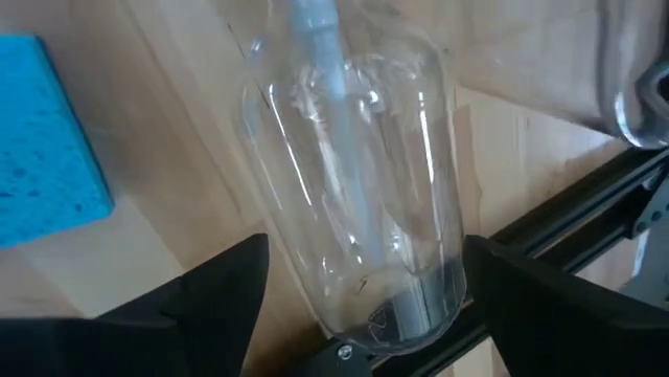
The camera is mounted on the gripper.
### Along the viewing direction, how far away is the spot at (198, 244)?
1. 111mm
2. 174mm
2

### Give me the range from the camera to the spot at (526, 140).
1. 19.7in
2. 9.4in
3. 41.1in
2

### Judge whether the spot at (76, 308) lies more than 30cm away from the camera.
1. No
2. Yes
1

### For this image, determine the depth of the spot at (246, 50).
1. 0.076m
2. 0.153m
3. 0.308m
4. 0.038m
2

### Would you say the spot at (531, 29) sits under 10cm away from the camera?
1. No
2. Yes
1

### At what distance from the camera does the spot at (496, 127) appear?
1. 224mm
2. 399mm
1

